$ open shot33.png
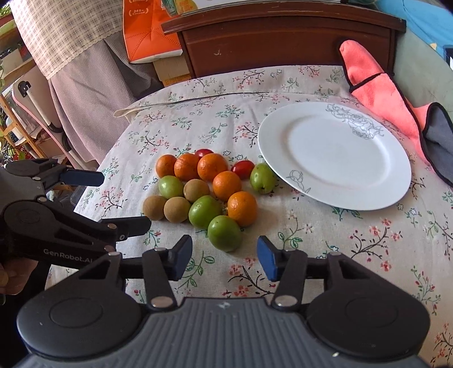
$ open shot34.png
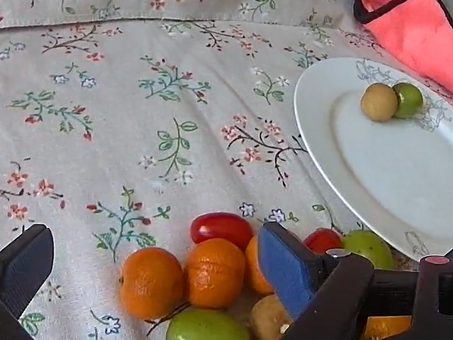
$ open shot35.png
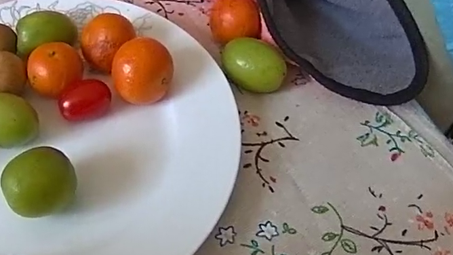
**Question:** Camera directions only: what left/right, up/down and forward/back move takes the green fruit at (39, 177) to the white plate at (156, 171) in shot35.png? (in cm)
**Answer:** 4.7 cm to the right / 0.1 cm up / 3.4 cm forward

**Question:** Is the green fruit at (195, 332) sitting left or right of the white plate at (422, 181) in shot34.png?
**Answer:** Left

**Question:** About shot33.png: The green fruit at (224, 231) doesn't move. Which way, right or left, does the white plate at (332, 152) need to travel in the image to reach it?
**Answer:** Left

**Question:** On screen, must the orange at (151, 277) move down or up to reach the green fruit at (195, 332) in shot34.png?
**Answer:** Down

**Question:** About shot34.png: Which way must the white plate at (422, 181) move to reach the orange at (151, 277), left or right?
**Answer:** Left

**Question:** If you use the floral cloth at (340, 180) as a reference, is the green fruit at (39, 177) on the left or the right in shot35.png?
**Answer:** Left

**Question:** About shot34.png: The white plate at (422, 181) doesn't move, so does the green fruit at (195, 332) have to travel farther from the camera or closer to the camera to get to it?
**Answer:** Farther

